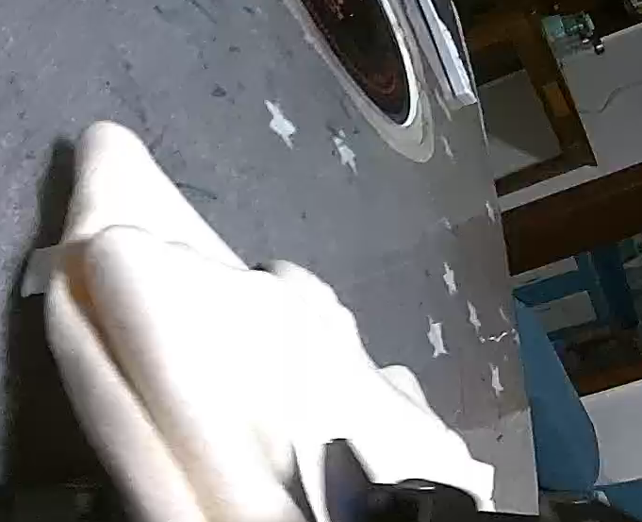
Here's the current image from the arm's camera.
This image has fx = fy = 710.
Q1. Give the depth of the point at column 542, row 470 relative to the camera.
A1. 61 in

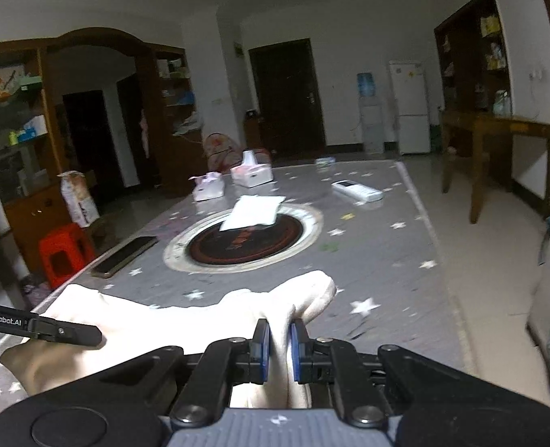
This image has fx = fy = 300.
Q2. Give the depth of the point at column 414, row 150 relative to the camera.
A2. 160 in

